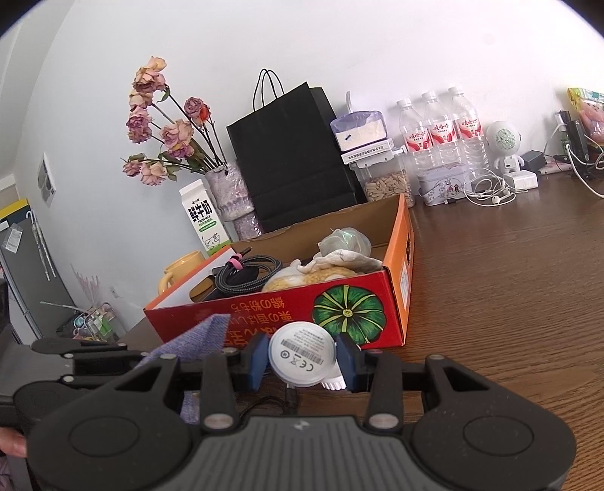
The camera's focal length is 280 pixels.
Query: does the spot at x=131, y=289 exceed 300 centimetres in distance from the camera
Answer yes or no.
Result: no
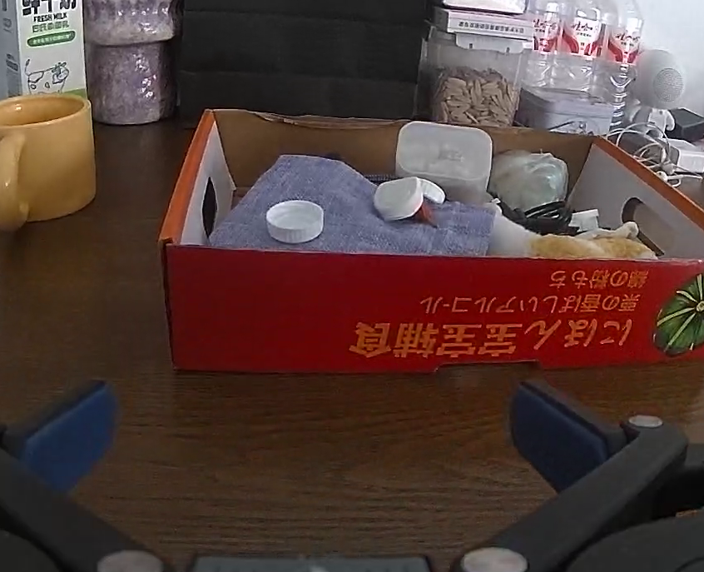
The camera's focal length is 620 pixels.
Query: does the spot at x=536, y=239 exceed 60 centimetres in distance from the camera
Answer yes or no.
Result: no
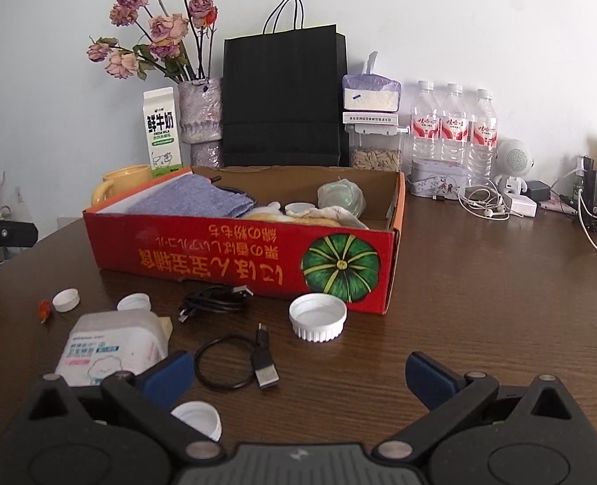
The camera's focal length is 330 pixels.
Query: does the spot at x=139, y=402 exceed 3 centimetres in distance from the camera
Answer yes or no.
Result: yes
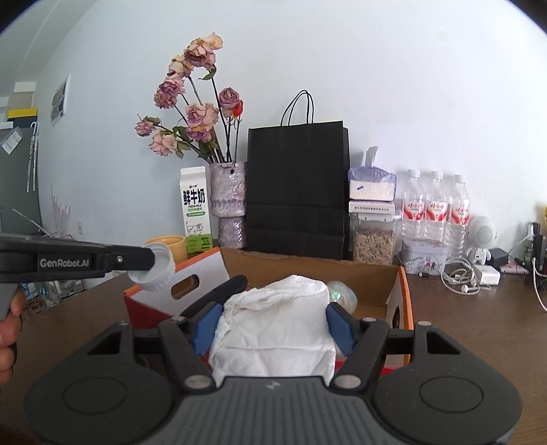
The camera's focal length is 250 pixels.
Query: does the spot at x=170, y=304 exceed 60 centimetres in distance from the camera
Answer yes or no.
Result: no
